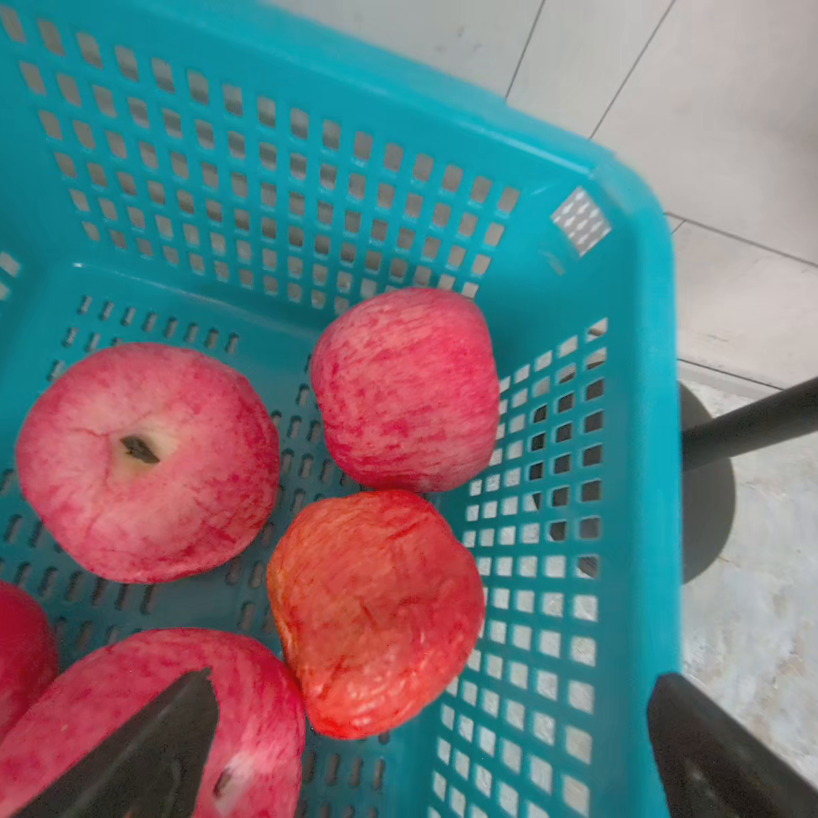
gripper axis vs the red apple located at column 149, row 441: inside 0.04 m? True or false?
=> false
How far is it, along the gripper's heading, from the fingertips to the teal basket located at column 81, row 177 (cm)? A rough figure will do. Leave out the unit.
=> 13
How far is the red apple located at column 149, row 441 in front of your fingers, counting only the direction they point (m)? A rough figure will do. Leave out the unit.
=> 0.05
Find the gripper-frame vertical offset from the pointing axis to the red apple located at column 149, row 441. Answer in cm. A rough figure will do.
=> 3 up
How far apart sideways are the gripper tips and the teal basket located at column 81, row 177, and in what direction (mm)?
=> 129 to the left
